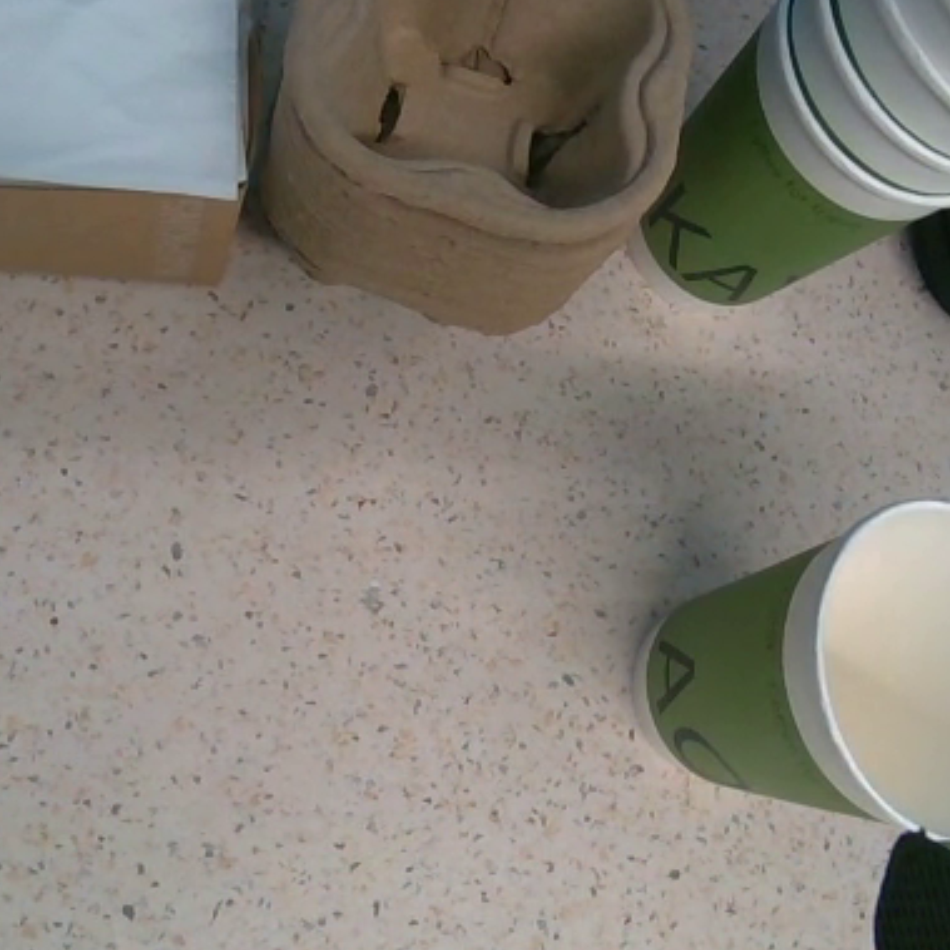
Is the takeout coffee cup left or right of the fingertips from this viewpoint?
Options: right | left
right

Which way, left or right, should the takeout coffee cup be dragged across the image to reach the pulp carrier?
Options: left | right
left

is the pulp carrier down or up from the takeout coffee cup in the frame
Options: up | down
up

